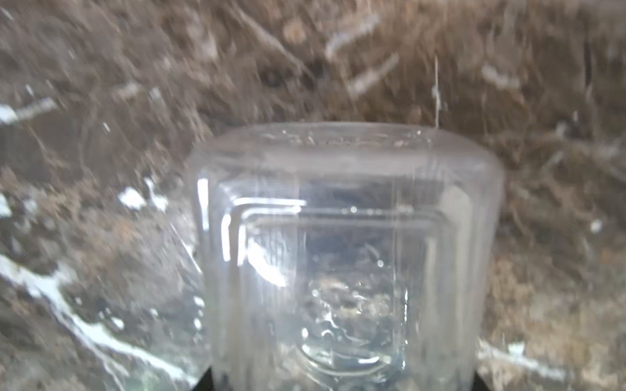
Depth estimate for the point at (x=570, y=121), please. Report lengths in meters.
Approx. 0.104 meters.
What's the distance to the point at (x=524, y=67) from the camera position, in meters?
Approx. 0.103 meters.
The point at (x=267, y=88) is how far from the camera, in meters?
Approx. 0.119 meters.
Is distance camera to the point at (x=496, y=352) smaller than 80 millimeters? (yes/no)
No.
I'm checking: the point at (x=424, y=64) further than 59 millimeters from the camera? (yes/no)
Yes.
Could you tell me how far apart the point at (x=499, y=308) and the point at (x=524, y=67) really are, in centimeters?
Approx. 9.2 centimeters.
